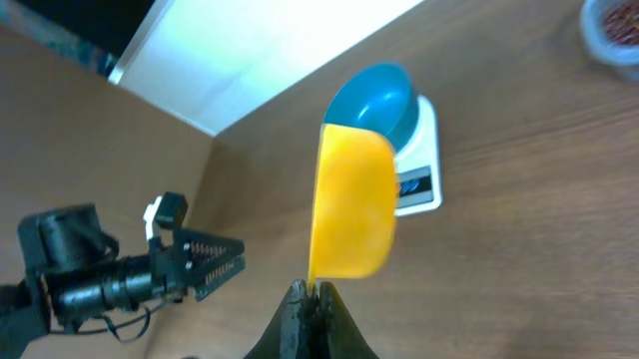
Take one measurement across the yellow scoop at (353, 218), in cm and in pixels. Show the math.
True size ≈ 4.7 cm
Endpoints: (349, 277), (361, 129)
Apparent size = √((361 − 349)² + (277 − 129)²) = 148 px
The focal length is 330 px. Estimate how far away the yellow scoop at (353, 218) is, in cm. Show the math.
Depth = focal length × true size / apparent size = 330 × 4.7 / 148 = 10.5 cm
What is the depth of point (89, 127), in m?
0.961
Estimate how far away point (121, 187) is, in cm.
97.6
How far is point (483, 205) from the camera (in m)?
0.412
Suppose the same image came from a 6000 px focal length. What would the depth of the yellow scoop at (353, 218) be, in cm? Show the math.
Depth = focal length × true size / apparent size = 6000 × 4.7 / 148 = 190.5 cm
